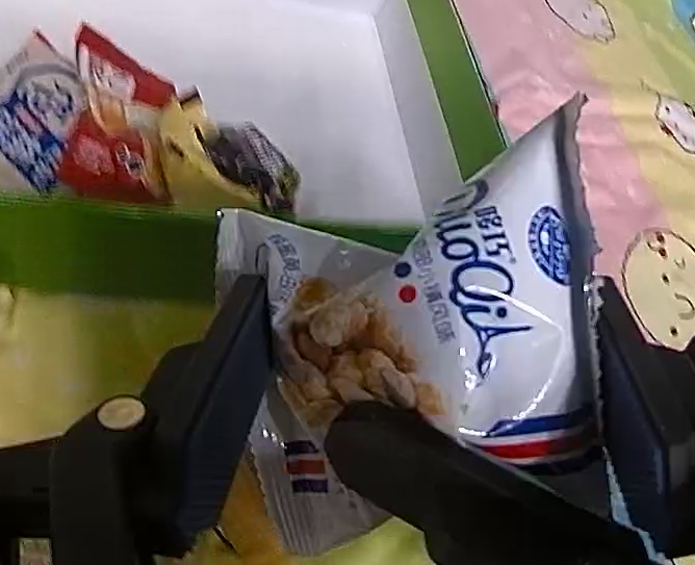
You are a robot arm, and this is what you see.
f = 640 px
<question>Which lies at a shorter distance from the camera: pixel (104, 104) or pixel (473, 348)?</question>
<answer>Pixel (473, 348)</answer>
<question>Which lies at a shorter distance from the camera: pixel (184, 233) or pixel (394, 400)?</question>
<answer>Pixel (394, 400)</answer>
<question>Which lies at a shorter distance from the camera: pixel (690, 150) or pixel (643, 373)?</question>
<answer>Pixel (643, 373)</answer>
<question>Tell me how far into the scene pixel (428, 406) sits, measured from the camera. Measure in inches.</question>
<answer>~3.8in</answer>
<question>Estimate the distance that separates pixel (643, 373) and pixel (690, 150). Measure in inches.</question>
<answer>~18.3in</answer>
